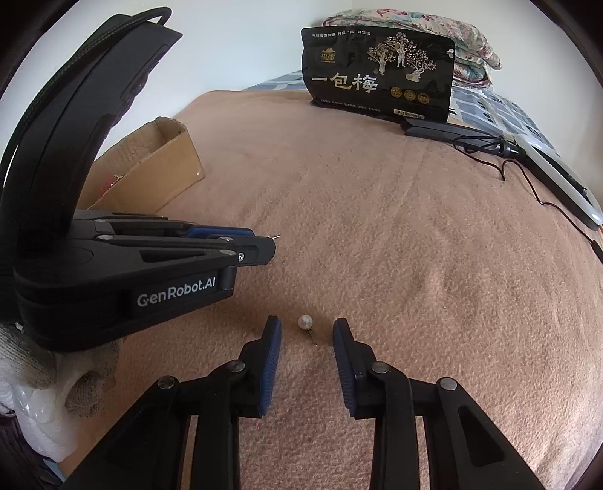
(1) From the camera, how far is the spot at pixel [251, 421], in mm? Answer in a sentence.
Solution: Relative to the camera, the spot at pixel [251, 421] sits at a depth of 101 mm.
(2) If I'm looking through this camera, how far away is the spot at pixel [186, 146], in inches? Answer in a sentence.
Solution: The range from the camera to the spot at pixel [186, 146] is 7.6 in.
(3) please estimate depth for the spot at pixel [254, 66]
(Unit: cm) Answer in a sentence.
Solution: The estimated depth of the spot at pixel [254, 66] from the camera is 53.8 cm.
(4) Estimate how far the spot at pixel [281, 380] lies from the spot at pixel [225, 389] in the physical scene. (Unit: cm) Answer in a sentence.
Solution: The spot at pixel [281, 380] lies at a distance from the spot at pixel [225, 389] of about 5.9 cm.
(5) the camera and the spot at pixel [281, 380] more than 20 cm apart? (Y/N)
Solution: N
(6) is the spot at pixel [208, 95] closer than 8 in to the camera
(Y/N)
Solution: N
